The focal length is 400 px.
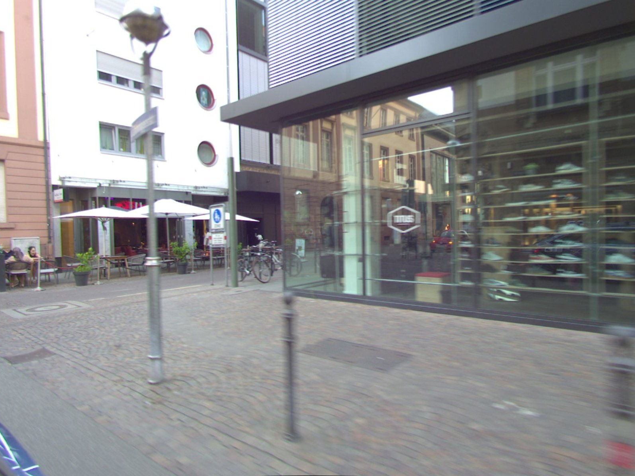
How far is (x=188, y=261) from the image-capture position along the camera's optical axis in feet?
52.5

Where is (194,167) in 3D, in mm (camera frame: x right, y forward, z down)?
(-6177, 19765, -3431)

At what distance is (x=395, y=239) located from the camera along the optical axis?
853cm

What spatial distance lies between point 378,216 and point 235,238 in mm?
4017

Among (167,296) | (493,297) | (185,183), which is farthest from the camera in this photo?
(185,183)

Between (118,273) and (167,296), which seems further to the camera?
(118,273)

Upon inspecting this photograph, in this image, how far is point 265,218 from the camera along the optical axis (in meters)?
23.5

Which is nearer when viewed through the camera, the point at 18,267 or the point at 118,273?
the point at 18,267

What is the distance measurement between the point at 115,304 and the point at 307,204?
18555 millimetres

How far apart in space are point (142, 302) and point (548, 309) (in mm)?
7665

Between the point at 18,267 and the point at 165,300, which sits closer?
the point at 165,300

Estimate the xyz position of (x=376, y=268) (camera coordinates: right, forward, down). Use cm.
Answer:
(116, 786, 58)

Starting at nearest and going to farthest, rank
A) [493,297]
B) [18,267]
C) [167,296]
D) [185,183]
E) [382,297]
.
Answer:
[493,297] → [382,297] → [167,296] → [18,267] → [185,183]

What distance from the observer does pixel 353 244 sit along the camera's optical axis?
26.7 ft

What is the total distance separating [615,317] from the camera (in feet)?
16.9

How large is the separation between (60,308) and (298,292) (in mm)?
4881

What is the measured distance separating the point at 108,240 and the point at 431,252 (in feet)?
43.4

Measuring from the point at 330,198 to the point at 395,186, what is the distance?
5.66 feet

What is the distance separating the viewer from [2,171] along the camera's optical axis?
13933 mm

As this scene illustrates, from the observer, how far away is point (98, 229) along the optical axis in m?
16.3

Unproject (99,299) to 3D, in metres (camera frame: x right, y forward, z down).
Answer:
(-5.15, 9.31, 1.41)

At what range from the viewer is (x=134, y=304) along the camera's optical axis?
8.35 m

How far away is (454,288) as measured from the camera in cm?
640
